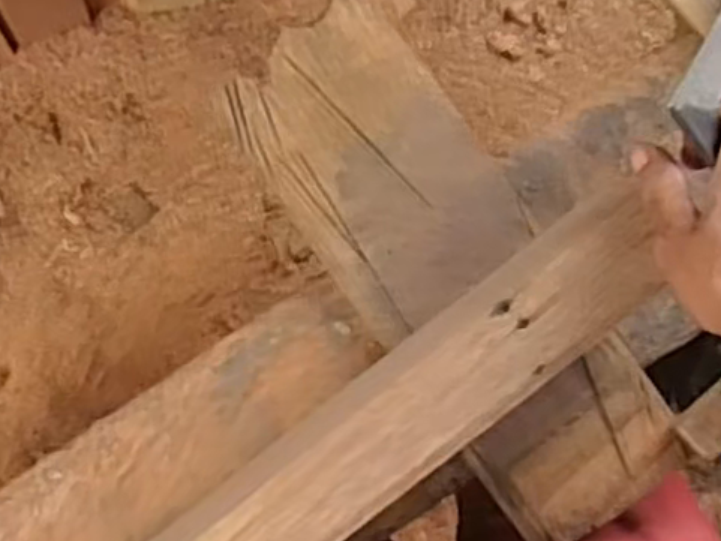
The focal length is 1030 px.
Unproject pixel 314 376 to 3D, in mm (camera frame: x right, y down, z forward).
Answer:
(-31, 72, 698)

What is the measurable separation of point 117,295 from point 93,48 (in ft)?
0.698

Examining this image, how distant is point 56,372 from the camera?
2.862 feet

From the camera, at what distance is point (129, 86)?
0.902 metres

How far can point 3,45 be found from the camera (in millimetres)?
880

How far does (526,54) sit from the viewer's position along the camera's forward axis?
3.275 ft

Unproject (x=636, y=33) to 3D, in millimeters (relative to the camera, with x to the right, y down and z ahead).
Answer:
(281, -241, 1029)

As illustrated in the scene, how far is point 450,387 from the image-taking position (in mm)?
571

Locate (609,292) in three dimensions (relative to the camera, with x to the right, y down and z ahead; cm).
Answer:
(13.9, 1.2, 56.8)

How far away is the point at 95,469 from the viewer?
2.283 ft

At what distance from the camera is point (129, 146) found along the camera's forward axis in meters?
0.924

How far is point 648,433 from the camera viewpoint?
67.5 cm

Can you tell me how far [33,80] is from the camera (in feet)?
2.930
